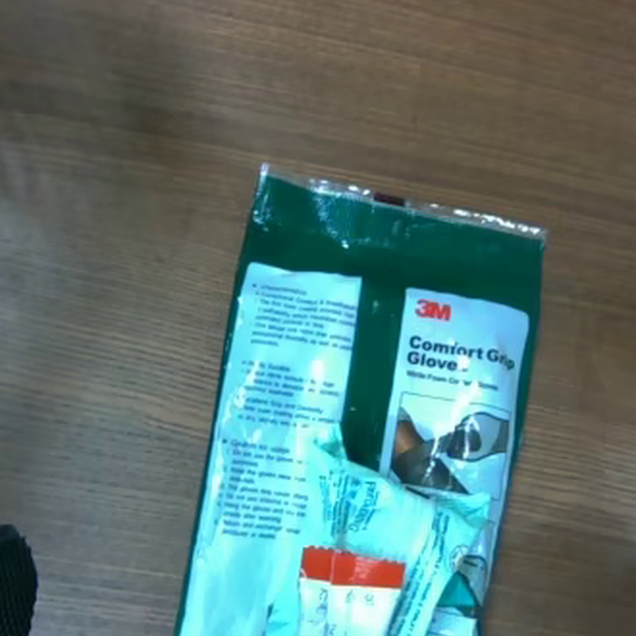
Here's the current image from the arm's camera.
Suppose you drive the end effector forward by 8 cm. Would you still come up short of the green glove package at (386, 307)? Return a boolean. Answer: true
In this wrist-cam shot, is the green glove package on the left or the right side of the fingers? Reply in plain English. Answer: Right, as far as I can tell.
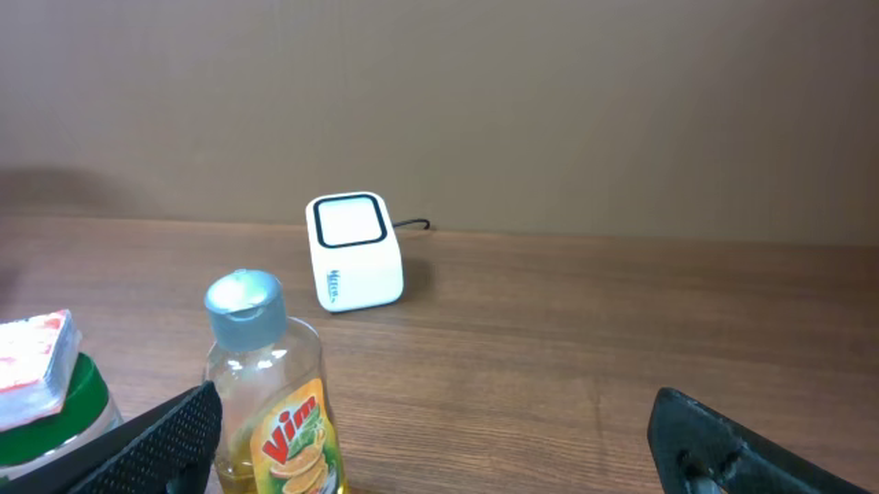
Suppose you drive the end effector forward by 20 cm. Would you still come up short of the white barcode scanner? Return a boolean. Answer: true
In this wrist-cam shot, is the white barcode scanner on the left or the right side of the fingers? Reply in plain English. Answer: Left, as far as I can tell.
